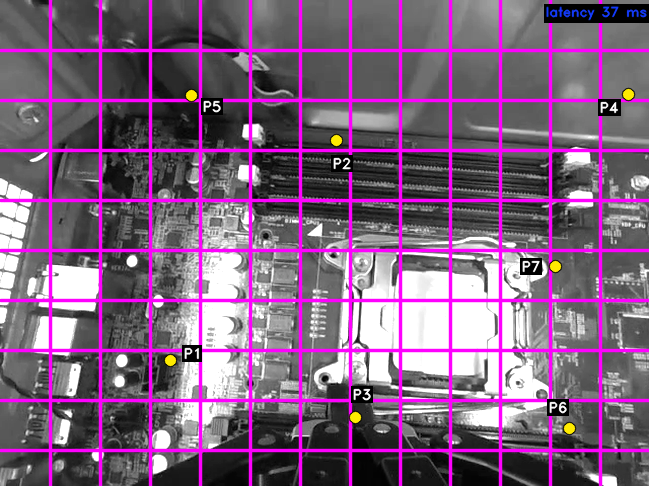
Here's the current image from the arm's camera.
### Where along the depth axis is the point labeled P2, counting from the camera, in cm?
19.7 cm.

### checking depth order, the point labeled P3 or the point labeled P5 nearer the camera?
The point labeled P3.

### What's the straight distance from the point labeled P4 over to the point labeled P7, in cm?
7.6 cm.

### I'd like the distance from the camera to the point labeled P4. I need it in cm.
15.9 cm.

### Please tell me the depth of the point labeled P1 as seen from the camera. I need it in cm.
17.5 cm.

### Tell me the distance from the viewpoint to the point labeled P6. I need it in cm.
17.1 cm.

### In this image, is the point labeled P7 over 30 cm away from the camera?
No.

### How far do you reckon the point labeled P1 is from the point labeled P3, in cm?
9.1 cm.

